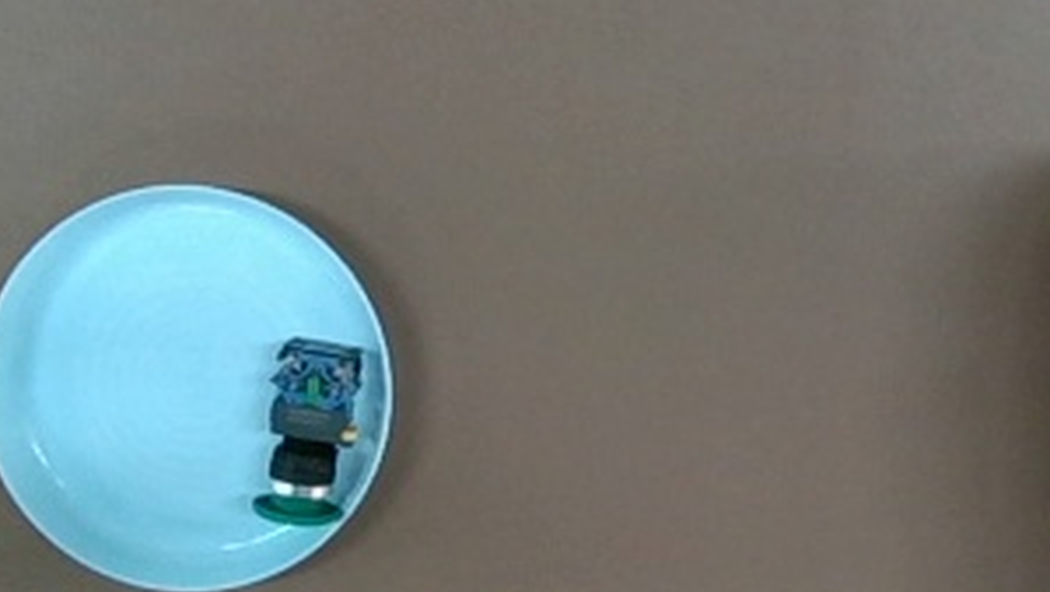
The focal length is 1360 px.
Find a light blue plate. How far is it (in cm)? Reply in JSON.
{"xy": [138, 334], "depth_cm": 61.5}
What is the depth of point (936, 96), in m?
0.612
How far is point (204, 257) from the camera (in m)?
0.612
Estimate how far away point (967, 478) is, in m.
0.622
